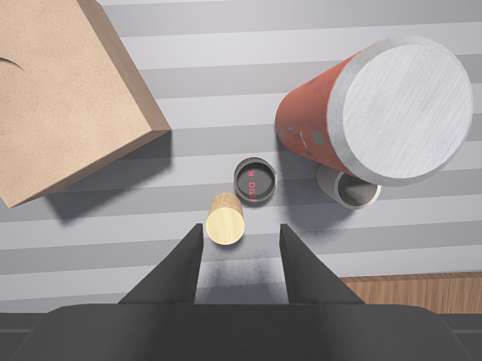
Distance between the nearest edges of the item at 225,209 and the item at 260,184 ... 0.005m
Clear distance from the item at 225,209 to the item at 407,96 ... 0.056m
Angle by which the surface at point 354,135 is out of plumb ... 90°
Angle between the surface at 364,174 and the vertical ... 45°
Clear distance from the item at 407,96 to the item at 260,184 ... 0.018m
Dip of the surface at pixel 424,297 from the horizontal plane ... 0°
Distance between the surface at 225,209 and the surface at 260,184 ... 0.050m
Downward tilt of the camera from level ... 80°
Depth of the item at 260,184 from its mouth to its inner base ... 0.015m
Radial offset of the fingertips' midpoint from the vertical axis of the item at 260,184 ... 0.015m
